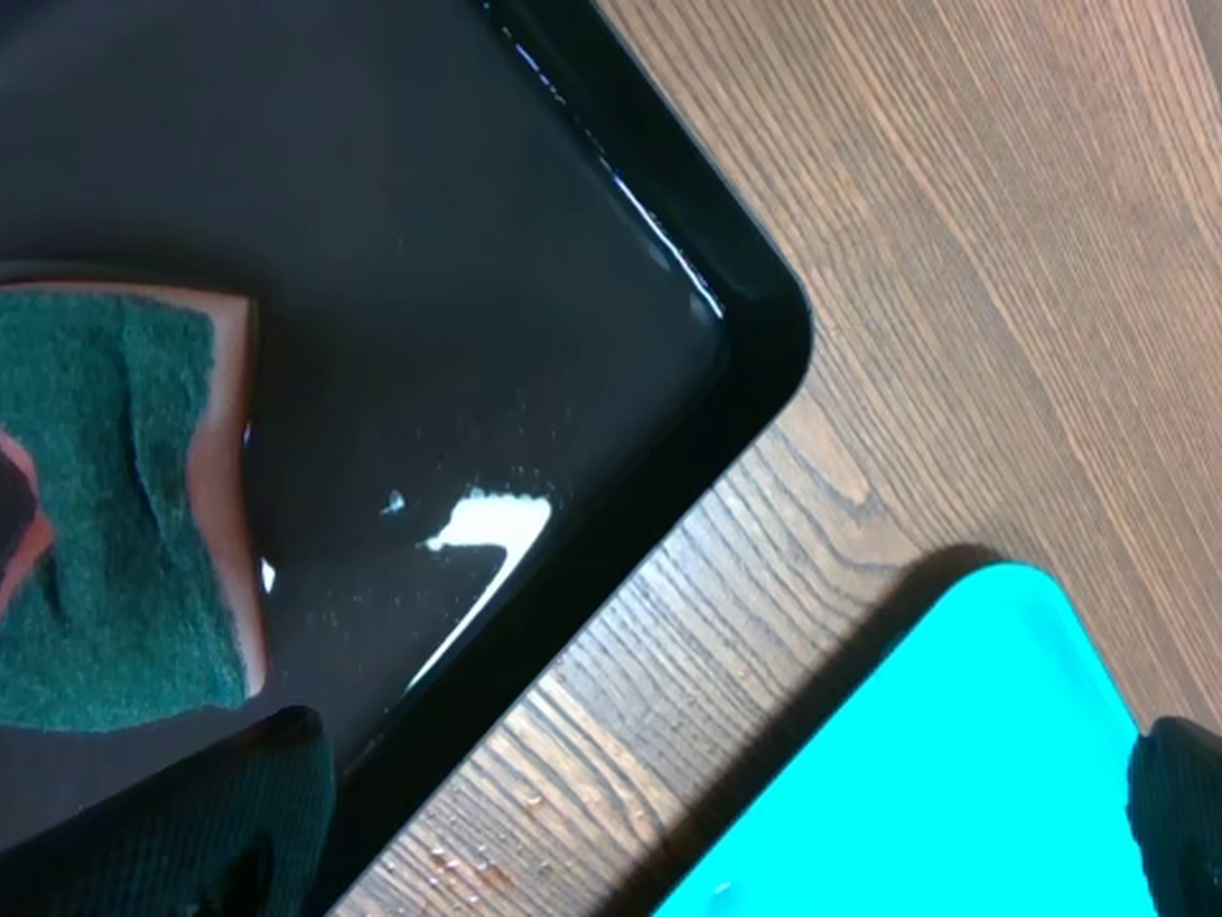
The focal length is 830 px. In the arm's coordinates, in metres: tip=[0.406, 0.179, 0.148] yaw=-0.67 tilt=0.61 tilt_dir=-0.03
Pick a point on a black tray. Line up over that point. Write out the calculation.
Black tray: pixel (411, 166)
Going straight down, the gripper lands at: (459, 531)
Error right in the picture ≈ -0.010 m
Error up in the picture ≈ 0.095 m
Picture right, in the arm's axes = (cos(yaw), sin(yaw)) = (cos(-0.67), sin(-0.67)) = (0.784, -0.621)
Picture up, in the arm's axes = (-sin(yaw), cos(yaw)) = (0.621, 0.784)
Move = error right · picture right + error up · picture up = -0.010 · (0.784, -0.621) + 0.095 · (0.621, 0.784) = (0.051, 0.081) m
Target = tip + move = (0.406, 0.179) + (0.051, 0.081) = (0.457, 0.260) m
Length of the move = √(0.051² + 0.081²) = 0.096 m
Lined up to begin with (within 0.02 m)? 0.096 ≥ 0.02, so no
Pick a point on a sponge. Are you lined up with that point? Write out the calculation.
Sponge: pixel (100, 368)
Going straight down, the gripper lands at: (459, 531)
Error right in the picture ≈ -0.074 m
Error up in the picture ≈ 0.043 m
Picture right, in the arm's axes = (cos(yaw), sin(yaw)) = (cos(-0.67), sin(-0.67)) = (0.784, -0.621)
Picture up, in the arm's axes = (-sin(yaw), cos(yaw)) = (0.621, 0.784)
Move = error right · picture right + error up · picture up = -0.074 · (0.784, -0.621) + 0.043 · (0.621, 0.784) = (-0.031, 0.080) m
Target = tip + move = (0.406, 0.179) + (-0.031, 0.080) = (0.375, 0.259) m
Length of the move = √((-0.031)² + 0.080²) = 0.086 m
Lined up (within 0.02 m)? 0.086 ≥ 0.02, so no
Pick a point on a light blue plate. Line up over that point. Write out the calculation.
Light blue plate: pixel (943, 811)
Going straight down, the gripper lands at: (459, 531)
Error right in the picture ≈ 0.187 m
Error up in the picture ≈ -0.133 m
Picture right, in the arm's axes = (cos(yaw), sin(yaw)) = (cos(-0.67), sin(-0.67)) = (0.784, -0.621)
Picture up, in the arm's axes = (-sin(yaw), cos(yaw)) = (0.621, 0.784)
Move = error right · picture right + error up · picture up = 0.187 · (0.784, -0.621) + (-0.133) · (0.621, 0.784) = (0.064, -0.220) m
Target = tip + move = (0.406, 0.179) + (0.064, -0.220) = (0.470, -0.041) m
Length of the move = √(0.064² + (-0.220)²) = 0.229 m
Lined up to begin with (within 0.02 m)? 0.229 ≥ 0.02, so no
